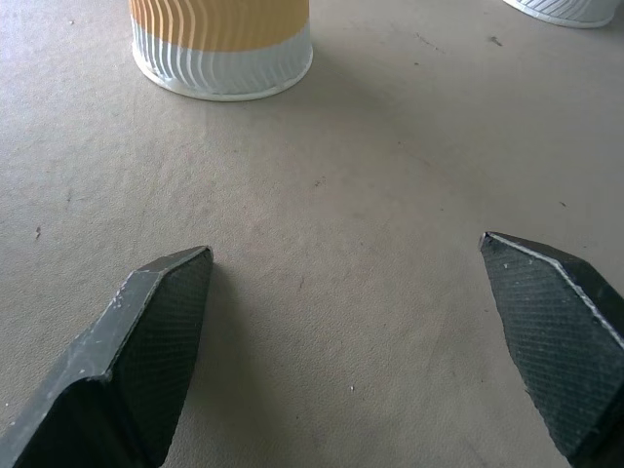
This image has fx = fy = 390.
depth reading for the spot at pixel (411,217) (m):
0.12
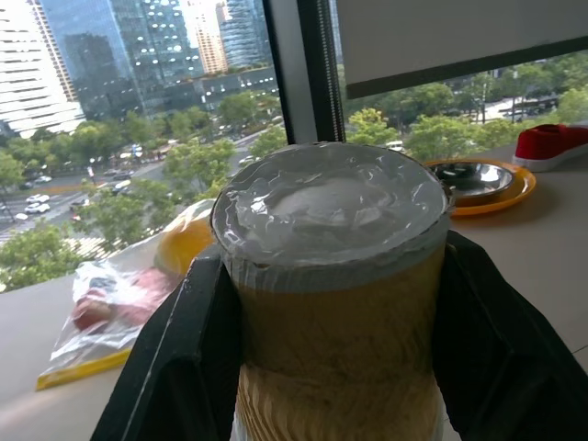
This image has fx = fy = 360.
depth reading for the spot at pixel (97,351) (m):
0.34
